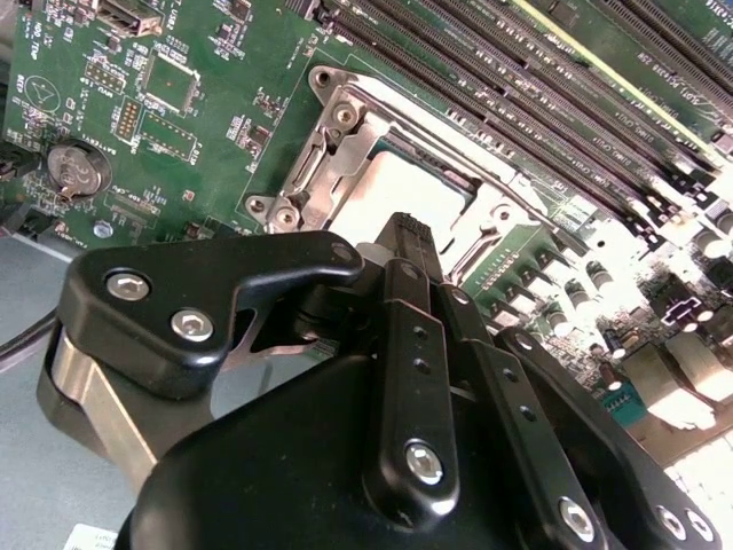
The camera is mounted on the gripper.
Verify: the cpu cover near (345, 138) has smaller depth from the camera than point (202, 293).
(A) Yes
(B) No
B
depth of point (107, 529)
(A) 19.3 inches
(B) 5.3 inches
(C) 37.0 inches
(D) 10.1 inches
B
Depth of point (450, 516) from the viewer?
(A) 1.2 inches
(B) 2.6 inches
B
Please tell me the depth of point (509, 148) as seen from the camera.
(A) 10.1 inches
(B) 4.0 inches
(C) 6.4 inches
C
